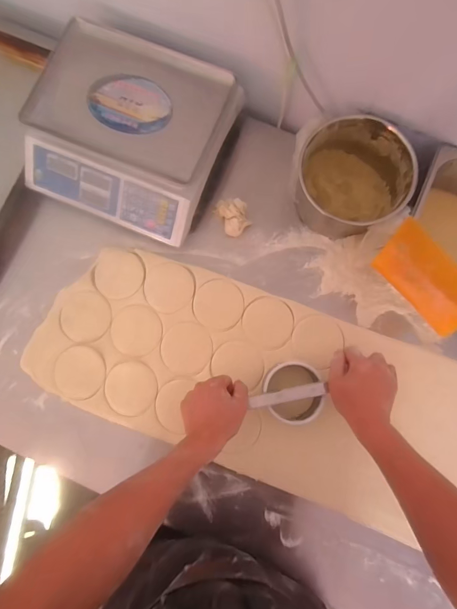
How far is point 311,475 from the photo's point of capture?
64.0 cm

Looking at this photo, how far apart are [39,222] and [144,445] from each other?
0.489m

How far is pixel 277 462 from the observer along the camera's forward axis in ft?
2.097

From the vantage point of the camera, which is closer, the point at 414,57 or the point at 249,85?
the point at 414,57

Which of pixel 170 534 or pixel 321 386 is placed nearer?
pixel 321 386

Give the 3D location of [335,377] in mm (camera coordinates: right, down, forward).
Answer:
(171, 116, 551)

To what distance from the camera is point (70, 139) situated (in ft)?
2.022

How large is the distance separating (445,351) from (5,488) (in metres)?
1.695

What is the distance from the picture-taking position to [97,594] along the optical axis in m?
0.333

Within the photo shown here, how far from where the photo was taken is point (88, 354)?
0.661m

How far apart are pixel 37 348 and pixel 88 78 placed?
0.506 metres

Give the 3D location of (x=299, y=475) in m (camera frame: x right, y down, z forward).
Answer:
(0.131, 0.315, 0.638)

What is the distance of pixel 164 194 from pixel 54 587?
542 mm

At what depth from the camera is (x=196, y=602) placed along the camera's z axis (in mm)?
414

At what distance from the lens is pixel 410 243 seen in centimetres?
56.3

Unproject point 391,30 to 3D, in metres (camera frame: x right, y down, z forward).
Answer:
(0.274, -0.461, 0.581)

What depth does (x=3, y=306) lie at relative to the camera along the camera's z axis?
2.256ft

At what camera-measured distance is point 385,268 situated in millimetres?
574

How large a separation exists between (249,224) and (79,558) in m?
0.561

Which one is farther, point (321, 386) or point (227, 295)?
point (227, 295)

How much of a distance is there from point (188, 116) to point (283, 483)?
0.682m
